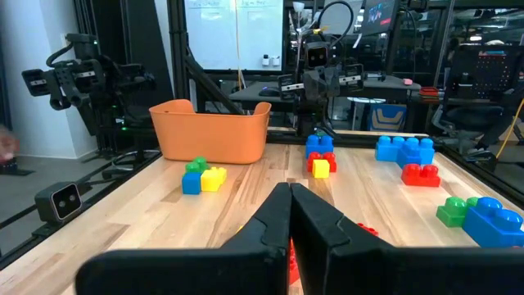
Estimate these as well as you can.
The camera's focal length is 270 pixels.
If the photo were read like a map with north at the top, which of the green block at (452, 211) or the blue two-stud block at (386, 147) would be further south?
The green block.
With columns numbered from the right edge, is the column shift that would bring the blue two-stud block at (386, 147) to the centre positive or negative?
Positive.
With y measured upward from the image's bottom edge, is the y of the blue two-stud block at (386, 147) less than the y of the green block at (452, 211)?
No.
